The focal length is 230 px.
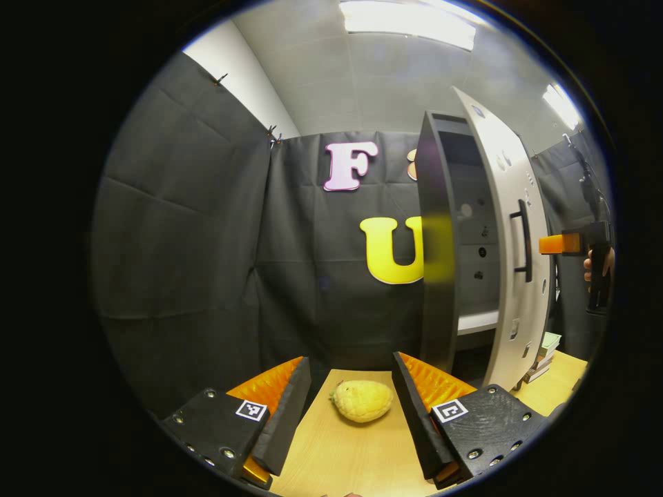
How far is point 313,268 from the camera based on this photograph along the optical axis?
1069 millimetres

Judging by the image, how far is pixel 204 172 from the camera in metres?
0.920

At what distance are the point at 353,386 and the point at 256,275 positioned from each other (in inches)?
33.48

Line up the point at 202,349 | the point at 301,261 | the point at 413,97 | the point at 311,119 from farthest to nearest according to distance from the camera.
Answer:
the point at 311,119 → the point at 413,97 → the point at 301,261 → the point at 202,349

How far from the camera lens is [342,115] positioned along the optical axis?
258.8 centimetres

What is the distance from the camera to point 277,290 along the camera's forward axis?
1.114 metres

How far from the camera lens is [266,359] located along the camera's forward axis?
1.073 meters

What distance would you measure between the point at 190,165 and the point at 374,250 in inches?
40.08

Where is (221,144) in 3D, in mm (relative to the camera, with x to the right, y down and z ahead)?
(-642, -668, 1005)

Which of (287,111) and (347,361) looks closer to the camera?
(347,361)

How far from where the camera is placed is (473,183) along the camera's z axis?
720 mm

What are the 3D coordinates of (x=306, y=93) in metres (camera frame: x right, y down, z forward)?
(-0.397, -2.359, 2.228)

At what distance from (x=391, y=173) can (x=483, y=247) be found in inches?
25.17

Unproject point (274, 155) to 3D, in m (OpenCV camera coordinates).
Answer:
(-0.397, -0.711, 1.333)

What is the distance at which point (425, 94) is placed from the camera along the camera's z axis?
5.946 ft

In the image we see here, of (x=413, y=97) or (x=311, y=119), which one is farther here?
(x=311, y=119)

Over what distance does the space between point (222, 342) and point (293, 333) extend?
0.381 m

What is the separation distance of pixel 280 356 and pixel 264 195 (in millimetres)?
1099

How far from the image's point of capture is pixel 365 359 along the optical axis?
91.8 centimetres

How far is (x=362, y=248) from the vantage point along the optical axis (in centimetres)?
101.8

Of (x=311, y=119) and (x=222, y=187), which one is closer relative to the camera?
(x=222, y=187)

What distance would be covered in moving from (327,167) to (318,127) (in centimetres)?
240.3

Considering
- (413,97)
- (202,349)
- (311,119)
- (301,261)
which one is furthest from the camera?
(311,119)
